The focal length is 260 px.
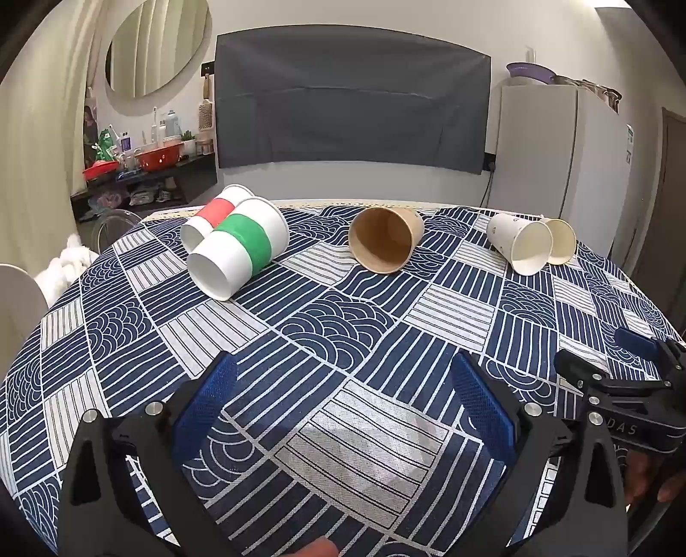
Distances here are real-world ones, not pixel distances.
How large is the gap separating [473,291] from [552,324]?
0.10 metres

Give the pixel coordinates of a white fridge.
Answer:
(558, 150)

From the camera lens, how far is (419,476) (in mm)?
106

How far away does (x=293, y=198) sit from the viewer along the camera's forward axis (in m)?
1.06

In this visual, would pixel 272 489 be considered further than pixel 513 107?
No

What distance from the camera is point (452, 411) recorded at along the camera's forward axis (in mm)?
141

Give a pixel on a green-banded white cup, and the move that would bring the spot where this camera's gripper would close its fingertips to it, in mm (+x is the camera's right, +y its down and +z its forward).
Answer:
(240, 249), offset (-86, -60, 82)

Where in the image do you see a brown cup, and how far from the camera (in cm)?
(384,240), 30.2 cm

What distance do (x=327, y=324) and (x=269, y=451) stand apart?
0.11 meters

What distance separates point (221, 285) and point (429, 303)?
0.615ft

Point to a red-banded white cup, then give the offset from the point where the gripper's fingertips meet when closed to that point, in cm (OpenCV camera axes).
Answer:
[210, 217], offset (-14.6, -10.3, 13.2)

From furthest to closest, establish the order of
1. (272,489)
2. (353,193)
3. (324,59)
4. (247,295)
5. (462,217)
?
(353,193) → (324,59) → (462,217) → (247,295) → (272,489)

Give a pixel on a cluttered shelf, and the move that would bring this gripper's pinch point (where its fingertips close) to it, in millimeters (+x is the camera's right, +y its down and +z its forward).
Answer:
(142, 163), offset (-649, -408, 482)

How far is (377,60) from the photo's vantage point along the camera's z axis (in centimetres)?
76.0

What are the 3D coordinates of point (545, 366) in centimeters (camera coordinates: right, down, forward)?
(17.0, 7.3, 16.4)

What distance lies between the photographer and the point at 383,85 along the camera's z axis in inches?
32.29

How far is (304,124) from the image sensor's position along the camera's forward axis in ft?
2.91

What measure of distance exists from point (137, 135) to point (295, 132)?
0.72 metres

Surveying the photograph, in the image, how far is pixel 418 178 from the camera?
1.04m

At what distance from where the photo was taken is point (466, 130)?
3.054ft

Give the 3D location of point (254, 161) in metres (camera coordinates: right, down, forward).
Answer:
(-0.353, -0.472, 0.954)

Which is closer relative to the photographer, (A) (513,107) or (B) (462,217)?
(B) (462,217)

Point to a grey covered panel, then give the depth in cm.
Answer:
(352, 99), 84.5 cm
